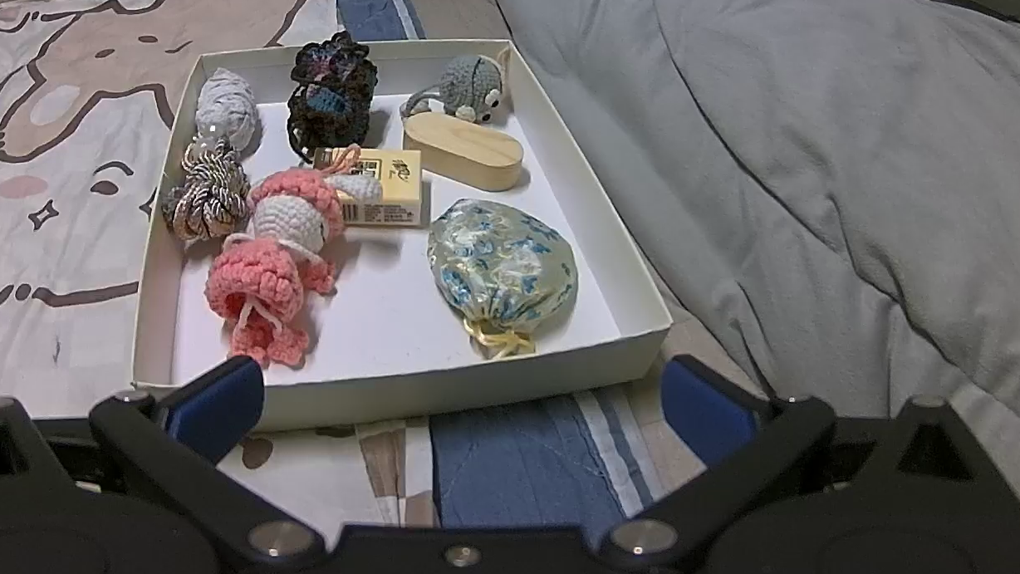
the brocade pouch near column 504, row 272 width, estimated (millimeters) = 91
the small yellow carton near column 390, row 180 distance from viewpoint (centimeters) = 39.5
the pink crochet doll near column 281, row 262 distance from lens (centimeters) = 30.8
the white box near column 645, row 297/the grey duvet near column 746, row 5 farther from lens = grey duvet
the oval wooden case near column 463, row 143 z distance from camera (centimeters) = 44.2
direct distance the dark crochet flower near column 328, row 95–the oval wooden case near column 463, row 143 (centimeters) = 10.3
